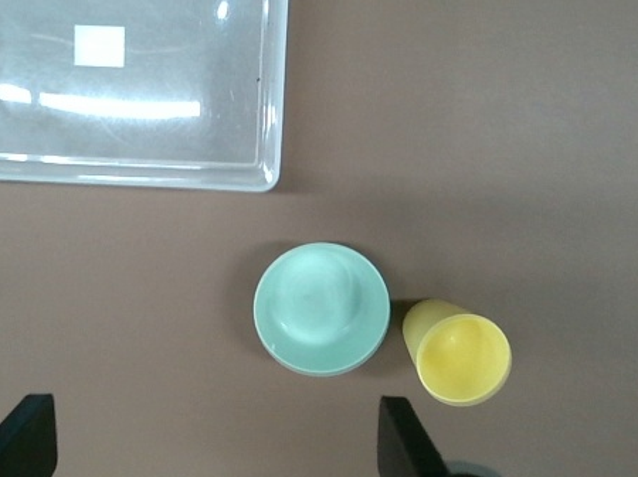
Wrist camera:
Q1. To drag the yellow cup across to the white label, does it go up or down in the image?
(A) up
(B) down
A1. A

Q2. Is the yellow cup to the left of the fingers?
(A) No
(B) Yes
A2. A

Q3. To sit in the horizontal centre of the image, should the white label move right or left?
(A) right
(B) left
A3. A

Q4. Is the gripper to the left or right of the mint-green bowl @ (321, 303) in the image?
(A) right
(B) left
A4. B

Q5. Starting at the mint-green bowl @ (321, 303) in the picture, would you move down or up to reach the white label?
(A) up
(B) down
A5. A

